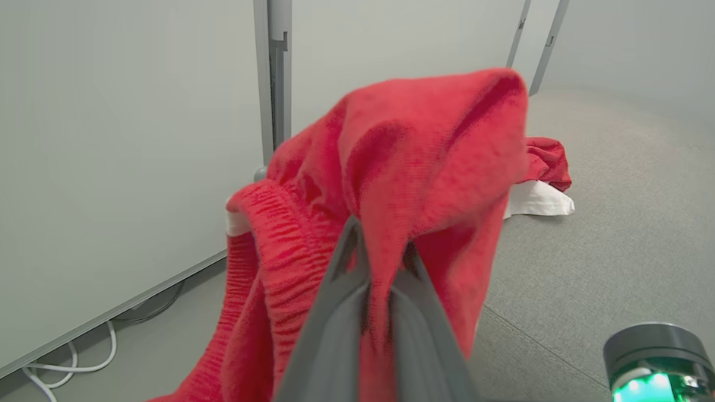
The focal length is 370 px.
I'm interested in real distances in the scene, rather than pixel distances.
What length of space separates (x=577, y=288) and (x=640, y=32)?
1.147 m

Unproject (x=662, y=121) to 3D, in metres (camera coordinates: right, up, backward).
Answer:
(0.808, 0.210, -0.909)

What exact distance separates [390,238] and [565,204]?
0.470m

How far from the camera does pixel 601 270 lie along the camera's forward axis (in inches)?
16.22

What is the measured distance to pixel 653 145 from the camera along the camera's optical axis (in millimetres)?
733

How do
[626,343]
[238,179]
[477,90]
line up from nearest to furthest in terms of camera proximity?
[477,90], [626,343], [238,179]

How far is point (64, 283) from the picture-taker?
0.588 metres

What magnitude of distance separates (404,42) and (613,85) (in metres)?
0.821

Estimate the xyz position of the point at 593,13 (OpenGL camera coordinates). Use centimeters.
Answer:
(79.2, 63.4, -116.8)

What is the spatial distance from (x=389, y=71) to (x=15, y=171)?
29.12 inches

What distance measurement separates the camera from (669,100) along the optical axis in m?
1.111

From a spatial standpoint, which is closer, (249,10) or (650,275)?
(650,275)

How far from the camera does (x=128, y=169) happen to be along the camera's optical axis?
586mm

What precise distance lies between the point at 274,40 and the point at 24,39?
351 millimetres

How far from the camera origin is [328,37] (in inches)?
29.37

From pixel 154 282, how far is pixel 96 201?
0.206 m

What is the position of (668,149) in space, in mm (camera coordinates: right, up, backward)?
(667, 111, -735)

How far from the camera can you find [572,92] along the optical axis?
3.493 feet

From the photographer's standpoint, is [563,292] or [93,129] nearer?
[563,292]

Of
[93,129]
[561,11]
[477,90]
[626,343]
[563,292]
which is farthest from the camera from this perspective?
[561,11]

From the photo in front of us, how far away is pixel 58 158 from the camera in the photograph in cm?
51.1

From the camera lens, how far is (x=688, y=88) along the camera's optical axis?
1062mm

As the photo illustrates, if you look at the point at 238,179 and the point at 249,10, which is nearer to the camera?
the point at 249,10
